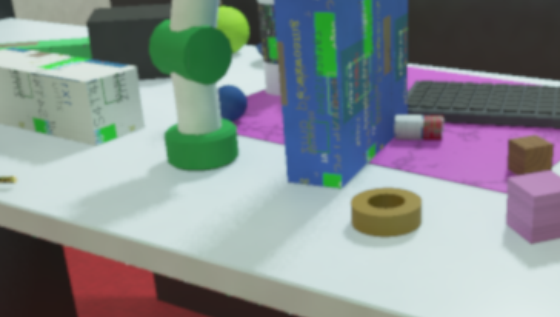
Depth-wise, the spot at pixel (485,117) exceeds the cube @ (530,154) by 16 cm.
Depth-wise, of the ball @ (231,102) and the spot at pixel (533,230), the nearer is the spot at pixel (533,230).
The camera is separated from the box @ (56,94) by 90 cm.
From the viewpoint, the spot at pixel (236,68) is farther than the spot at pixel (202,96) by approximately 40 cm.
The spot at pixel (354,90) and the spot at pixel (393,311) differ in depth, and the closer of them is the spot at pixel (393,311).
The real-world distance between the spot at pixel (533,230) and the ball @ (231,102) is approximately 42 cm.
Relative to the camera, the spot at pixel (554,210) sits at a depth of 59 cm.
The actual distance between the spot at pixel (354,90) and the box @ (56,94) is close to 35 cm.
